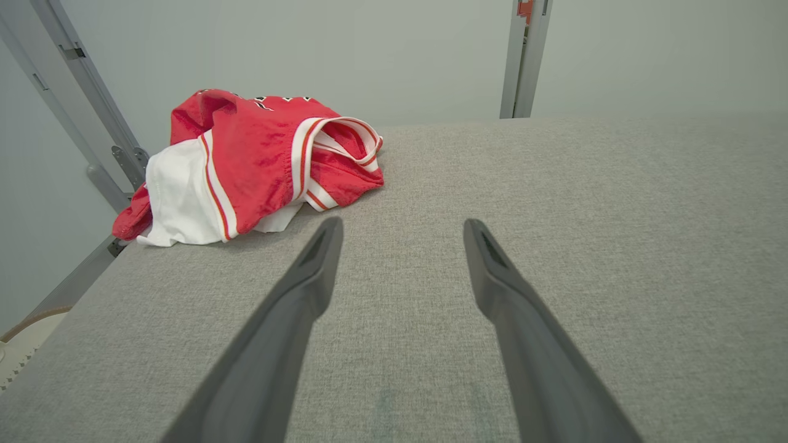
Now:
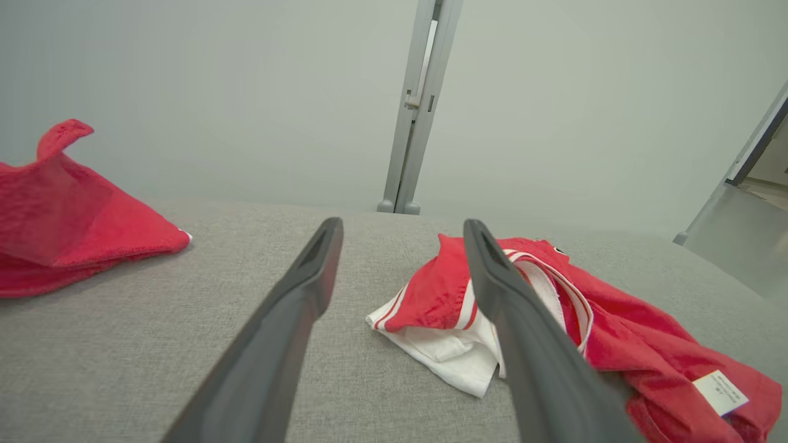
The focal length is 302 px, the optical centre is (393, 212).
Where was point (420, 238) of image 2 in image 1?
[567, 126]
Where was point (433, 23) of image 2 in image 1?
out of view
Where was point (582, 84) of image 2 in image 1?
out of view
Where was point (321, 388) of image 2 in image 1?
[525, 220]
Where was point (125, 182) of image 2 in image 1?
hidden
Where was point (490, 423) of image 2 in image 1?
[687, 239]
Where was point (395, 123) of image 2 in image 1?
[508, 36]
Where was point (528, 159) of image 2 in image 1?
[665, 48]
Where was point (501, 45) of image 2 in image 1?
out of view
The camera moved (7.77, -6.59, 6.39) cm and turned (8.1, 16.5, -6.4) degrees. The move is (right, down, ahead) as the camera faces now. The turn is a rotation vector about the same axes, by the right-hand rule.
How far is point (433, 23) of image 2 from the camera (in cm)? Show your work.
Same point in image 1: out of view, so can't triangulate
Depth by eye ≈ 57.8 cm
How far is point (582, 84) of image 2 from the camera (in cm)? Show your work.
Same point in image 1: out of view, so can't triangulate
Depth by eye ≈ 66.5 cm
